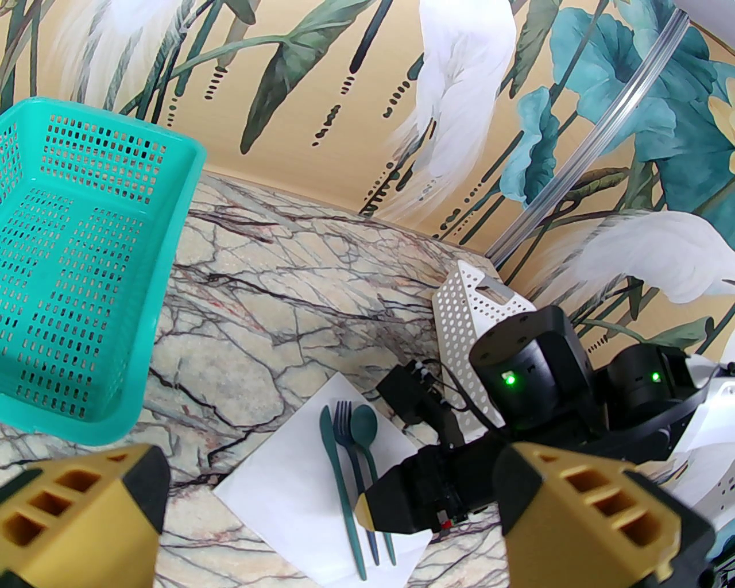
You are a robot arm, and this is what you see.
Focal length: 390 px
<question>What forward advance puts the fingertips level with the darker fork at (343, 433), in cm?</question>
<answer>19.4 cm</answer>
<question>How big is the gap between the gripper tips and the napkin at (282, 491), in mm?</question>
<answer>247 mm</answer>
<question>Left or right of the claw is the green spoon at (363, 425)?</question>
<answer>Right</answer>
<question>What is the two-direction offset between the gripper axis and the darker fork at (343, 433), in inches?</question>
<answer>0.9 in right; 8.6 in down</answer>
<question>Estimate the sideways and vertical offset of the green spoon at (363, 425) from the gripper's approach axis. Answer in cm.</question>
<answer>4.4 cm right; 21.9 cm down</answer>
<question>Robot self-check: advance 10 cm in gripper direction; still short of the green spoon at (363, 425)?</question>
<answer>Yes</answer>
